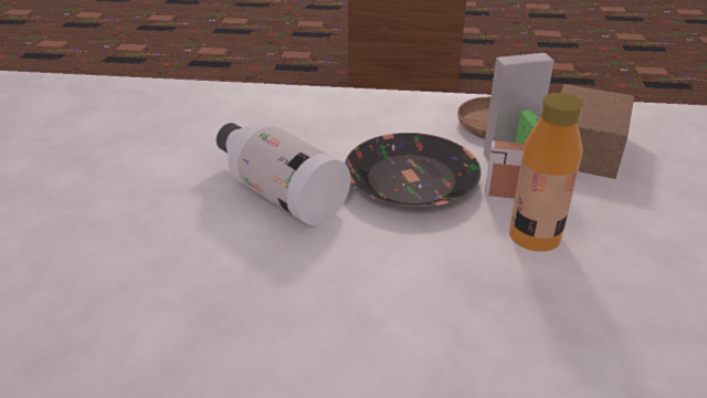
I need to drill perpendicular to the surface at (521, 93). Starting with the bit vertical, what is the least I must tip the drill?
approx. 90 degrees
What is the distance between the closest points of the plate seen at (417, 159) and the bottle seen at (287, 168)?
approx. 0.4 inches
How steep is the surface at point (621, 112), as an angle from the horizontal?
approx. 0 degrees
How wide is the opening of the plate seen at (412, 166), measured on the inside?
approx. 5.1 inches
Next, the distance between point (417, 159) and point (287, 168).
approx. 6.5 inches
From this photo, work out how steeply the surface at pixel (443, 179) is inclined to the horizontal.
approx. 0 degrees
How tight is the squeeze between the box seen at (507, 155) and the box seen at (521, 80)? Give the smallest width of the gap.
approx. 1.9 inches
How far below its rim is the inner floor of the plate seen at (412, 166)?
approx. 0.5 inches
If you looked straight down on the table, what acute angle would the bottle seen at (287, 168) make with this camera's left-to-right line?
approx. 44 degrees
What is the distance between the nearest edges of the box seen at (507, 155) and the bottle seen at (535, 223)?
approx. 1.2 inches
